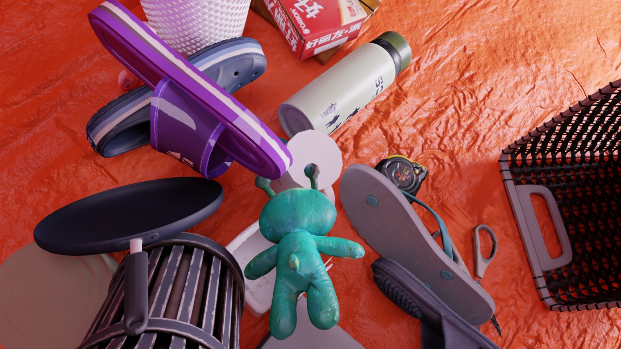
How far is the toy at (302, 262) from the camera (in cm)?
46.1
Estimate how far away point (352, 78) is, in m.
0.614
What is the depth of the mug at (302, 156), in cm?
57.6
